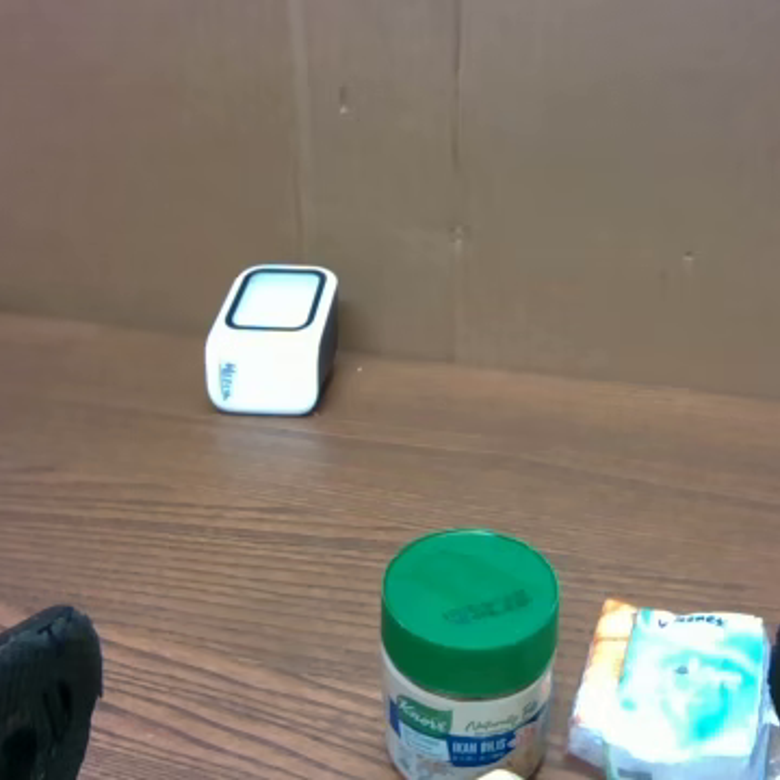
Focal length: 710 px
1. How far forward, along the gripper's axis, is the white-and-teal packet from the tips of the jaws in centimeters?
About 11.1 cm.
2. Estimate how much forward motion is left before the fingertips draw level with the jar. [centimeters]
About 10.6 cm.
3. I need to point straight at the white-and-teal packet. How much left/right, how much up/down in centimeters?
8.6 cm right; 13.2 cm down.
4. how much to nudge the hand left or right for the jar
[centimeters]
0.9 cm right.
